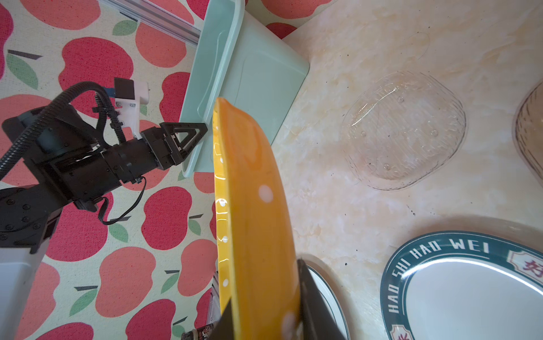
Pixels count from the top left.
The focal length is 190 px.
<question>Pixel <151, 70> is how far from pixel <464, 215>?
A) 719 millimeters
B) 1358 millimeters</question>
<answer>A</answer>
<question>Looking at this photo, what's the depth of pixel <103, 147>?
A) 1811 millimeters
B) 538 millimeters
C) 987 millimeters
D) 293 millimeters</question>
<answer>D</answer>
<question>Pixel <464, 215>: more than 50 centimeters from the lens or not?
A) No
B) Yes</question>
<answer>A</answer>
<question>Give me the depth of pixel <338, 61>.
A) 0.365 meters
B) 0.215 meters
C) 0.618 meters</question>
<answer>A</answer>
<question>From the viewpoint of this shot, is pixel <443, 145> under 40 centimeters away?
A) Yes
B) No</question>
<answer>A</answer>
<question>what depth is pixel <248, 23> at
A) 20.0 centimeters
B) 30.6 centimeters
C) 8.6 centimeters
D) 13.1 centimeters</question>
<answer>B</answer>
